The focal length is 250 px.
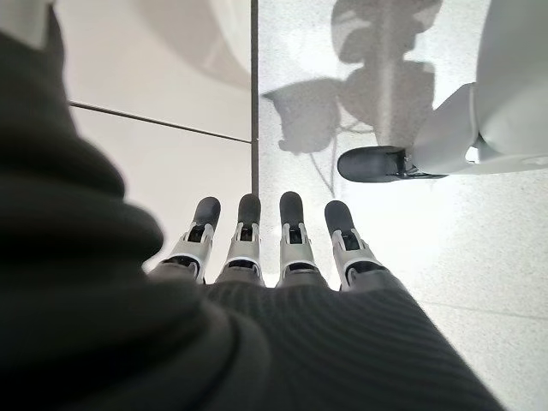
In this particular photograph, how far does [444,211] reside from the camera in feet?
1.349

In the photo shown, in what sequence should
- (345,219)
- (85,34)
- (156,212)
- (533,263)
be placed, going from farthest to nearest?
(533,263)
(156,212)
(85,34)
(345,219)

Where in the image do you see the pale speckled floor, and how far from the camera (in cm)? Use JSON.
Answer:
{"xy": [377, 102], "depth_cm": 42.9}

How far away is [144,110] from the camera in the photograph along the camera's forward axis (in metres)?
0.232

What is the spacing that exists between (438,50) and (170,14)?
404mm

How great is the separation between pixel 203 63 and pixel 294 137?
0.743 ft

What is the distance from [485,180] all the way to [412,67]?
0.212 meters

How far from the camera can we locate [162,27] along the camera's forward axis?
245 millimetres

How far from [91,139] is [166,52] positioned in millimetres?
126

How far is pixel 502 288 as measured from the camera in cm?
39.3

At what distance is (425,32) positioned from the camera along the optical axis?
1.298ft

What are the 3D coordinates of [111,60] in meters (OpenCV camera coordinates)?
(-0.110, -0.116, 0.201)

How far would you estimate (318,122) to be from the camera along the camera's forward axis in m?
0.465

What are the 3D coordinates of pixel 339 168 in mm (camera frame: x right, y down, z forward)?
(155, -68, 444)

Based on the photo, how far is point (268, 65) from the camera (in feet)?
1.577

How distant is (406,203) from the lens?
1.409ft

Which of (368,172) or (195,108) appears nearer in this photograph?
(195,108)

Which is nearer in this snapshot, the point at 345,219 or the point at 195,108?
the point at 345,219
